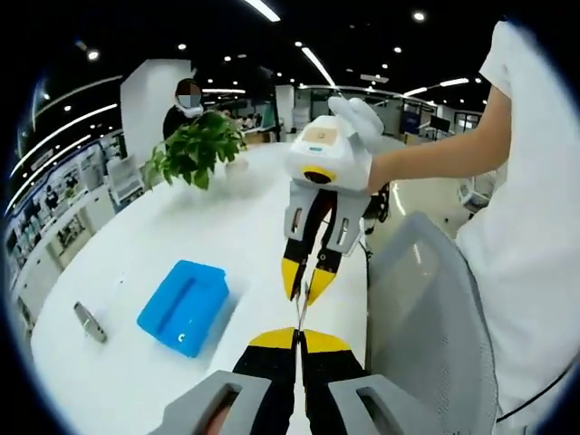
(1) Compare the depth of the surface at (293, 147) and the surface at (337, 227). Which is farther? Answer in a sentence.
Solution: The farther one is the surface at (337, 227).
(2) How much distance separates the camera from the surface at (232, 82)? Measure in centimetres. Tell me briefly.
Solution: Maybe 360.4 cm.
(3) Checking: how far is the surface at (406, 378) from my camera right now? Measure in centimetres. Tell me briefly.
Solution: Roughly 18.6 cm from the viewpoint.
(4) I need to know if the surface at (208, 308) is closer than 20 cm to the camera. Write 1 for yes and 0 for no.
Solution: 0
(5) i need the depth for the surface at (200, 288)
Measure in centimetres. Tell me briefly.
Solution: Maybe 33.8 cm.
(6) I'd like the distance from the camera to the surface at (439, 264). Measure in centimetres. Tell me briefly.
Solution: Around 23.7 cm.
